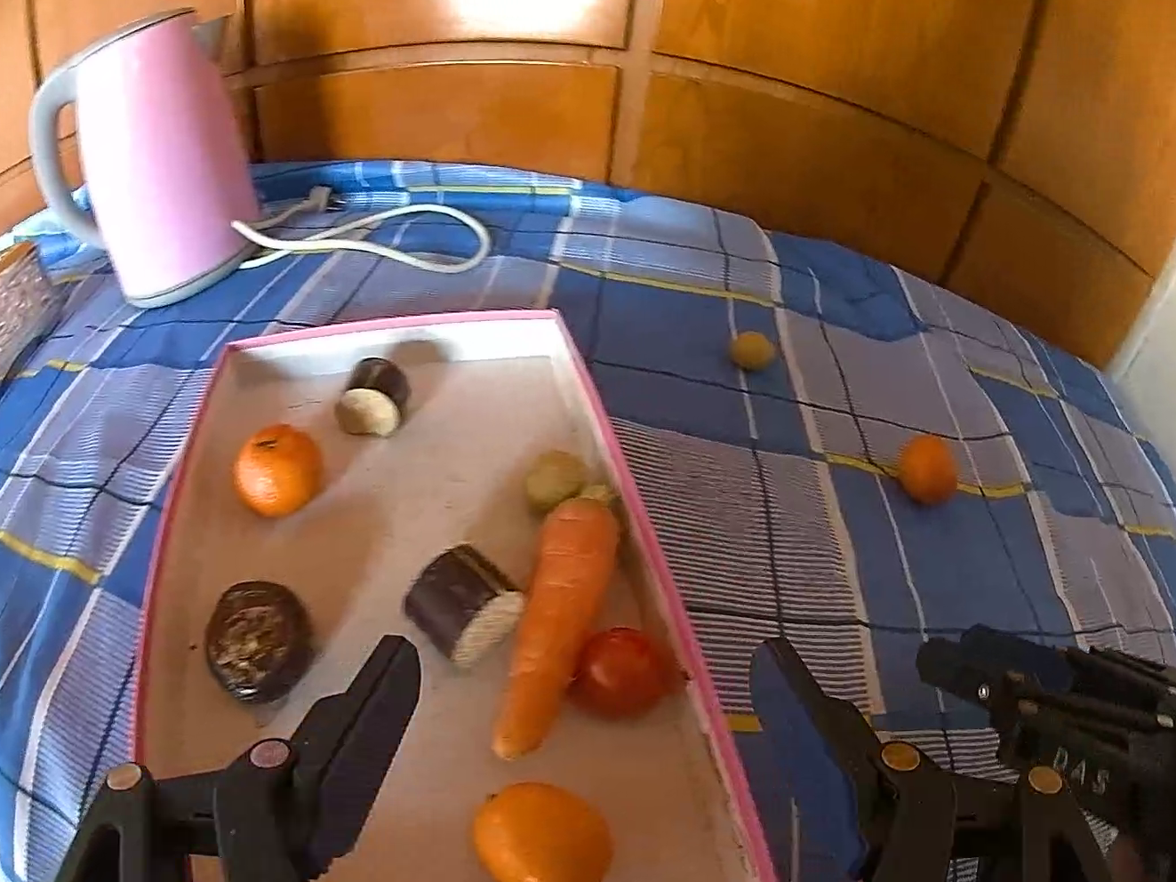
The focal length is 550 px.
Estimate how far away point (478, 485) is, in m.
0.24
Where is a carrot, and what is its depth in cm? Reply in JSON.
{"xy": [560, 615], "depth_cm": 17.7}
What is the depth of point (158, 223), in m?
0.28
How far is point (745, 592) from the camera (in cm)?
22.2
